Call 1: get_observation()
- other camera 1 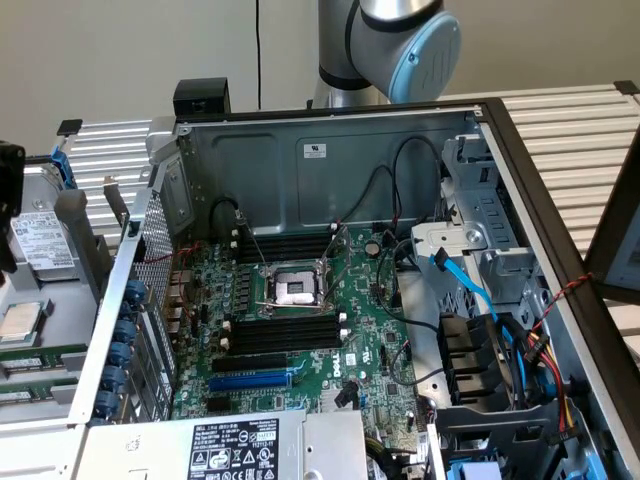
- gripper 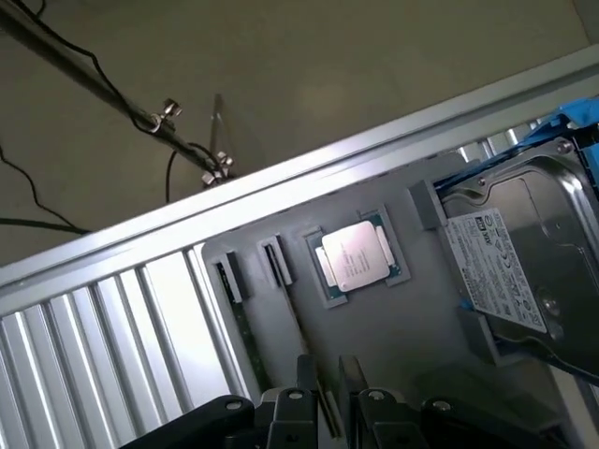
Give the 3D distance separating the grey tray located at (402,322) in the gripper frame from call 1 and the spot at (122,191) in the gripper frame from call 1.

That's roughly 1.096 m.

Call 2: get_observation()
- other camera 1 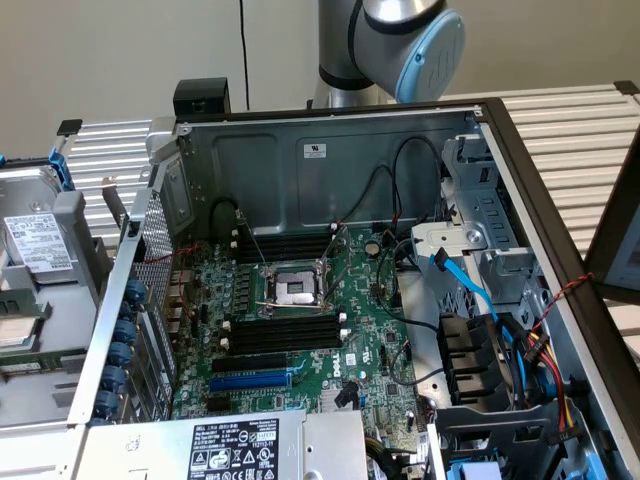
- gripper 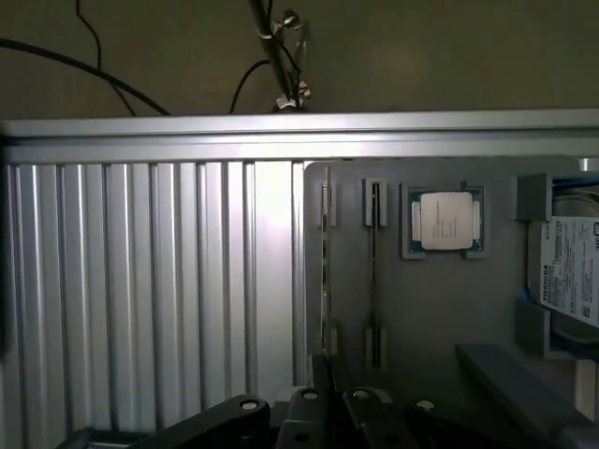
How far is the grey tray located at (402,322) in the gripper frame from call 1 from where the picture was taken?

0.265 m from the camera.

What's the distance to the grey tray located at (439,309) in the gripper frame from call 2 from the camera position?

It's roughly 0.289 m from the lens.

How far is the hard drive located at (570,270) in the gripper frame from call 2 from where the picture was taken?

0.228 m from the camera.

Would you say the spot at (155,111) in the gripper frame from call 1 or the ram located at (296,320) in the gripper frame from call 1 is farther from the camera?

That would be the spot at (155,111) in the gripper frame from call 1.

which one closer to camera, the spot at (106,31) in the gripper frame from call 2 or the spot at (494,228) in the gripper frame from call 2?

The nearer one is the spot at (494,228) in the gripper frame from call 2.

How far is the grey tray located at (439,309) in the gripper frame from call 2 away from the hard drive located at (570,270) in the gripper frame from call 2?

Approximately 0.093 m.

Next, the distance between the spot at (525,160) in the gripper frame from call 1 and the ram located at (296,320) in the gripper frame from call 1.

Close to 0.179 m.

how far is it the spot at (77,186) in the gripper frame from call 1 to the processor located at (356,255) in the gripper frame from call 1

1.175 m

